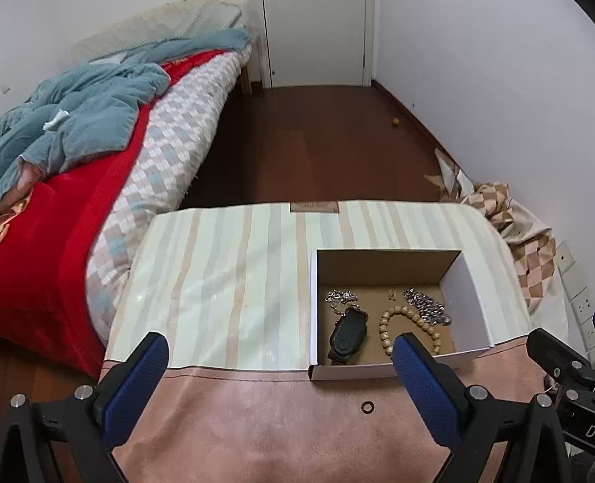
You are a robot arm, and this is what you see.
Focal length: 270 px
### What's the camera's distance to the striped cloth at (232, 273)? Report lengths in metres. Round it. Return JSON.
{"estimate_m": 0.34}

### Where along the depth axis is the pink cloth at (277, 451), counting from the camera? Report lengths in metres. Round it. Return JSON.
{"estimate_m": 0.20}

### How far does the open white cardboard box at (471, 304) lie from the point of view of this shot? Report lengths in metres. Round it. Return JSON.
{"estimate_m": 0.24}

